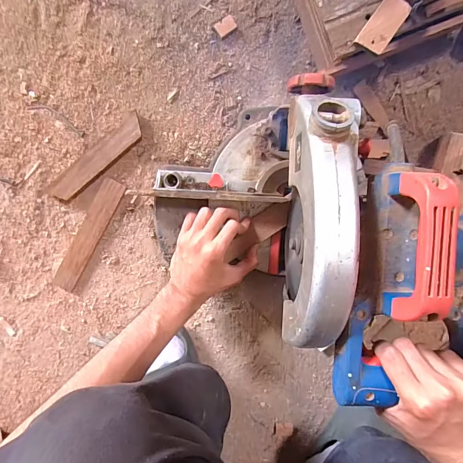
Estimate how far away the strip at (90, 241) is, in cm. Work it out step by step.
Opposite edges: (116, 181), (61, 289)
Physical size ~ 18.9 cm
Size in pixels = sqrt((116 - 61)**2 + (289 - 181)**2) = 121 px
Focal length ~ 330 px
Depth = focal length * physical size / size in pixels = 330 * 18.9 / 121 = 51.5 cm
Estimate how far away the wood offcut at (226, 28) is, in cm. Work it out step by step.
Opposite edges: (216, 33), (235, 20)
Physical size ~ 3.2 cm
Size in pixels = sqrt((235 - 216)**2 + (33 - 20)**2) = 23 px
Depth = focal length * physical size / size in pixels = 330 * 3.2 / 23 = 45.9 cm
